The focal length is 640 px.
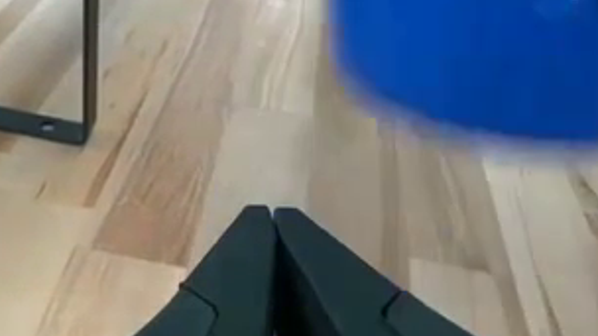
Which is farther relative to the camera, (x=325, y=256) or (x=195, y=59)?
(x=195, y=59)

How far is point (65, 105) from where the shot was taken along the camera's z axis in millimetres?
303

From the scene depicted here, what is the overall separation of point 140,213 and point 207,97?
0.316 feet

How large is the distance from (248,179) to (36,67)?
0.135m

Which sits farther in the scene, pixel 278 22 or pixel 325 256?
pixel 278 22

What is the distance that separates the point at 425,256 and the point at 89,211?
0.140m

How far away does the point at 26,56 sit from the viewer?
330mm

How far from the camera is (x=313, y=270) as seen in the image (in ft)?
0.270

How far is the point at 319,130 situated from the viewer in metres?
0.331

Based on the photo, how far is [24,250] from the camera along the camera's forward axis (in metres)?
0.231

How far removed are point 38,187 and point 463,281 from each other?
17.8cm

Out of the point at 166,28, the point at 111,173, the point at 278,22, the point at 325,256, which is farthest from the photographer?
the point at 278,22

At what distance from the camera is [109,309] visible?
220 mm

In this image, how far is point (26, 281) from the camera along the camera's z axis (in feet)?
0.722

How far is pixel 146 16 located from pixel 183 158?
0.464ft

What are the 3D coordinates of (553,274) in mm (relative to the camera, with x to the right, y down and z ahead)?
(105, 44, 284)

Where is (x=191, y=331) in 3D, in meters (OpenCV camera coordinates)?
(-0.011, 0.016, 0.064)

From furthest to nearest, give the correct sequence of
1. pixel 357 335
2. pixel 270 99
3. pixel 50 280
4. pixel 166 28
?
pixel 166 28, pixel 270 99, pixel 50 280, pixel 357 335

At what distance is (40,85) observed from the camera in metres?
0.312

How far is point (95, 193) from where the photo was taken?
0.859 ft

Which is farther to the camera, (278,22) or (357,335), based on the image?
(278,22)

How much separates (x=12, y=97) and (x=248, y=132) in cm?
11.9

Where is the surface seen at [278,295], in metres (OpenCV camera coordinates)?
(-0.003, 0.017, 0.086)
